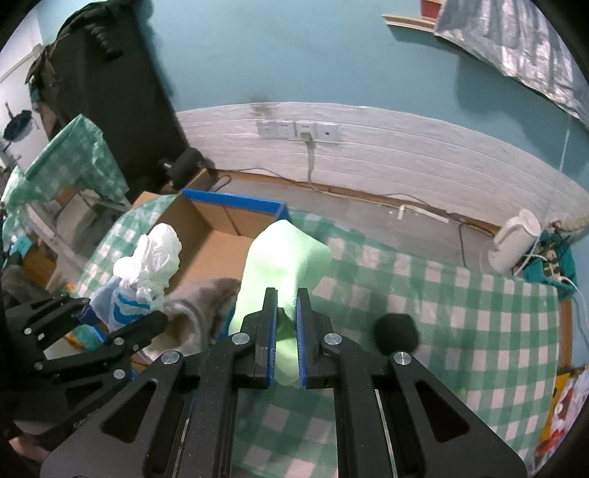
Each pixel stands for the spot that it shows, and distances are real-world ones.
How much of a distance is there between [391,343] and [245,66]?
2.999ft

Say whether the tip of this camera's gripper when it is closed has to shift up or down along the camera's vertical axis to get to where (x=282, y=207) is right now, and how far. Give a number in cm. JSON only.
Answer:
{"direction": "up", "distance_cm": 7.7}

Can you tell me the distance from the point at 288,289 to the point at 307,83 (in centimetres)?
75.6

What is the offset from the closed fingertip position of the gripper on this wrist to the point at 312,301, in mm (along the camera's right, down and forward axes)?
(40, 57, 200)

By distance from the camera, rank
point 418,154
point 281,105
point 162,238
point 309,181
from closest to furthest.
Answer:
1. point 162,238
2. point 418,154
3. point 281,105
4. point 309,181

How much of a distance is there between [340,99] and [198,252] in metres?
0.641

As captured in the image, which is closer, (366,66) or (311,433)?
(311,433)

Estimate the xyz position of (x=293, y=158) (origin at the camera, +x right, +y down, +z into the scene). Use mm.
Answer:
(36, -347, 943)

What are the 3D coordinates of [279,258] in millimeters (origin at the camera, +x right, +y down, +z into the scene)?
(-3, 13, 145)

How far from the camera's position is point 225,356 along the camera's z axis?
0.223ft

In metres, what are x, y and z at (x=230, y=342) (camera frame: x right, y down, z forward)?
(-0.020, 0.038, 0.076)

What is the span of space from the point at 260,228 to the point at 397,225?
2.183 feet

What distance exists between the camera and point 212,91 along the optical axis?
79.3 cm

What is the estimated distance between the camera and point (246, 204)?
1.127 feet

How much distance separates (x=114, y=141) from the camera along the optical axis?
0.735 meters

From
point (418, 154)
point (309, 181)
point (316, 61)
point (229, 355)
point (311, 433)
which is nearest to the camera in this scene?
point (229, 355)

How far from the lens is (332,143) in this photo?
2.635 feet

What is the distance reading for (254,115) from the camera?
83.1cm

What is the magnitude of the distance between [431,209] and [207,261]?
2.859 ft

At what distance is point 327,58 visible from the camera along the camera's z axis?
21.01 inches

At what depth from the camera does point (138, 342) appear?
0.113 m

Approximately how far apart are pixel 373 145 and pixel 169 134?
0.981 meters

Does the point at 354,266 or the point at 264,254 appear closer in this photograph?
the point at 264,254

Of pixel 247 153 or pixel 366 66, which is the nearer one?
pixel 366 66

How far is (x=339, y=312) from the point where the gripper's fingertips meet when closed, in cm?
21.9

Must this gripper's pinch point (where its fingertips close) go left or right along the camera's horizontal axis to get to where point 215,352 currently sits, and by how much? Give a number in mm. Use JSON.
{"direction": "left", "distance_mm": 25}

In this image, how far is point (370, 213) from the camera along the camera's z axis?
88.9 cm
